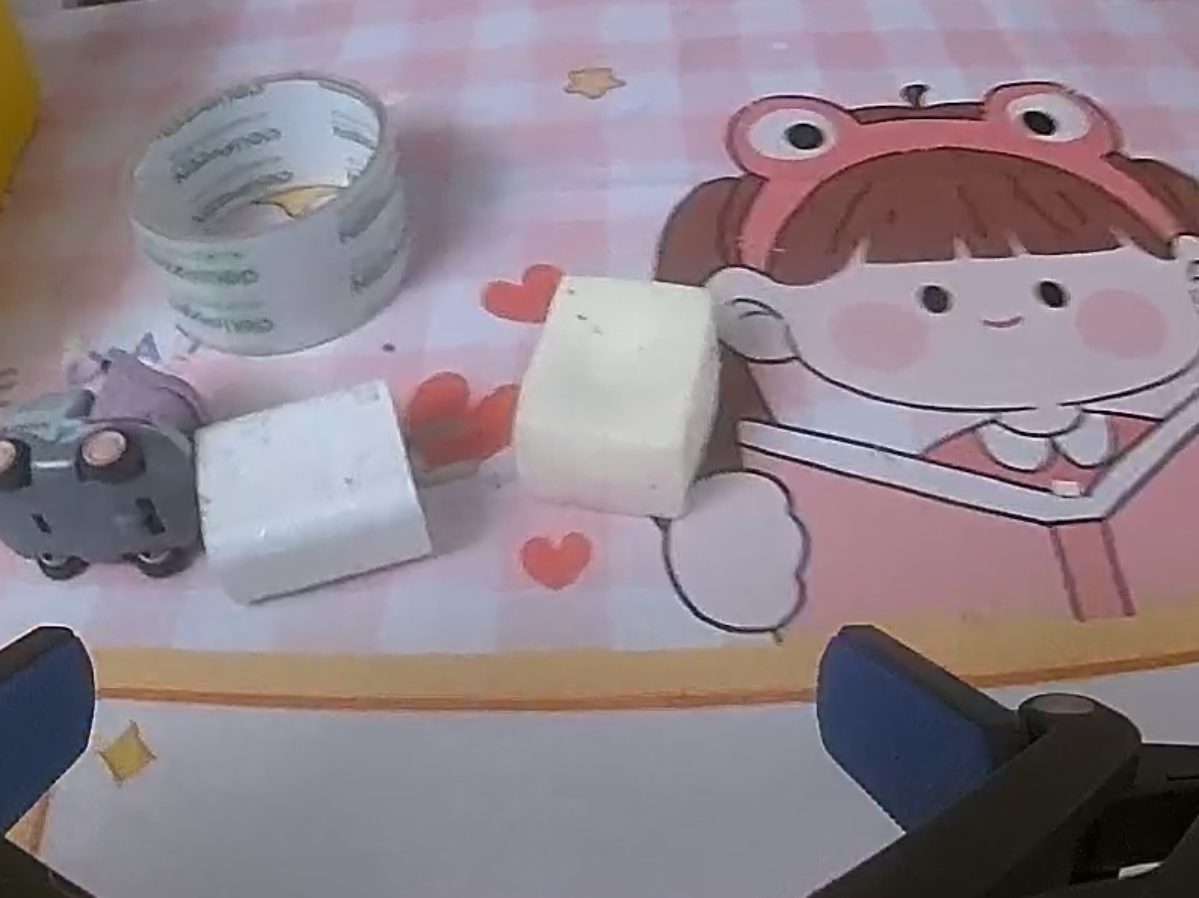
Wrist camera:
Prompt: Poking the tape roll so it drifts away from the grey toy car: right or left side, as the camera sees it?
Response: left

Prompt: After turning the printed photo 180 degrees, which side of the grey toy car is the tape roll on, left or right?
Response: left

Prompt: If you spun the picture half a turn, which of the tape roll or the grey toy car would sit lower in the frame?
Response: the tape roll

Prompt: Taking the top-left corner as the origin, which would have the maximum y pixel coordinate, the grey toy car or the tape roll?
Response: the grey toy car

